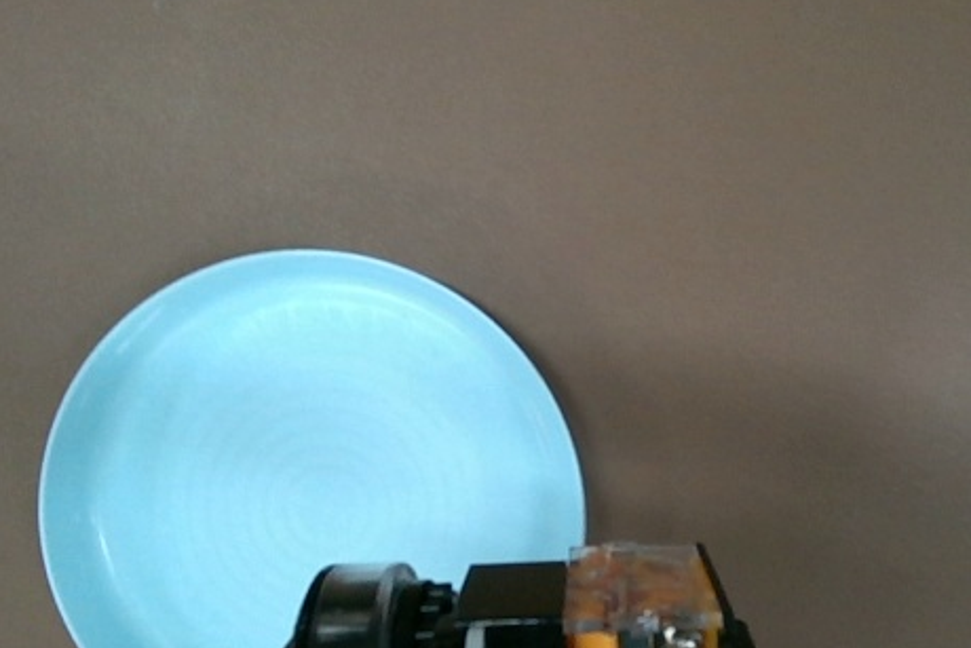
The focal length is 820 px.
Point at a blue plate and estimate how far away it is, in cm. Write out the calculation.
Location: (300, 412)
Endpoints: (44, 557), (522, 354)
Apparent size = sqrt((522 - 44)^2 + (557 - 354)^2) = 519 px
True size ≈ 17.8 cm
Depth = focal length * true size / apparent size = 820 * 17.8 / 519 = 28.1 cm
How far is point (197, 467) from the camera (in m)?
0.289
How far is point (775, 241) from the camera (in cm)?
29.5
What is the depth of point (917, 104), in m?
0.292
